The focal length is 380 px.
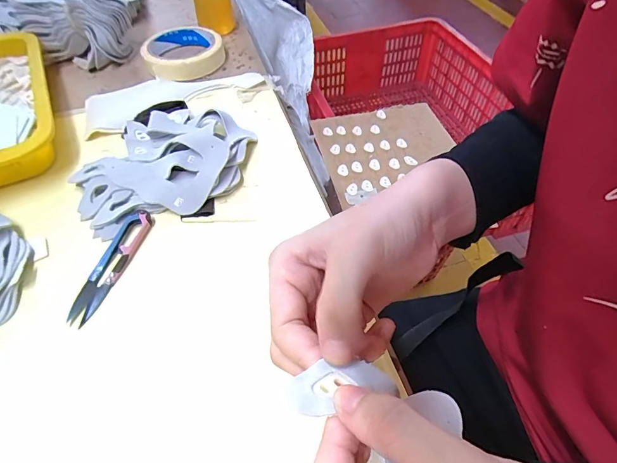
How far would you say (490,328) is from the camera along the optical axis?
38.5 centimetres

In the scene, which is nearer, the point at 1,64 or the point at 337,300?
the point at 337,300

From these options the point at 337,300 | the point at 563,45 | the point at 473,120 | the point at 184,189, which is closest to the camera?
the point at 337,300

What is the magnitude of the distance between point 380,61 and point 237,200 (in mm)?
873

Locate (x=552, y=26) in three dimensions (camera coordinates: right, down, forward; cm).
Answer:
(14.7, -12.3, 23.1)

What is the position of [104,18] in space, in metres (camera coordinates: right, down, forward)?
(-0.243, -0.254, 0.457)

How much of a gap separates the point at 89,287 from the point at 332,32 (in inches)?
108.12

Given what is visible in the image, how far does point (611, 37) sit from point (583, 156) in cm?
6.3

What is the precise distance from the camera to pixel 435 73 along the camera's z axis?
1.074 metres

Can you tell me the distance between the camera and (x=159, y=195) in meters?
0.328

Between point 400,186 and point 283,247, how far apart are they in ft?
0.245

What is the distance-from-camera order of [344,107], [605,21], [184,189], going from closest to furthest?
[605,21], [184,189], [344,107]

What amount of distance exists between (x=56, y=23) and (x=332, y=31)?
8.116 ft

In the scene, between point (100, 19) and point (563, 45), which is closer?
point (563, 45)

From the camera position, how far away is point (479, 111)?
36.89 inches

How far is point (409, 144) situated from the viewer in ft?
2.242

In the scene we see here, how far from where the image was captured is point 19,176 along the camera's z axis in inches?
13.73

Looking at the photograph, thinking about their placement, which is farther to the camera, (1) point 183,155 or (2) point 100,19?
(2) point 100,19

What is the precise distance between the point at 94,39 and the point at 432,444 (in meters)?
0.546

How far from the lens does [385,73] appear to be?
42.72 inches

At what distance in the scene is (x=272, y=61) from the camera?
2.647 ft

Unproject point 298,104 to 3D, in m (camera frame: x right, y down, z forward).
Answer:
(-0.019, -0.251, 0.762)

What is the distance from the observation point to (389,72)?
3.552ft
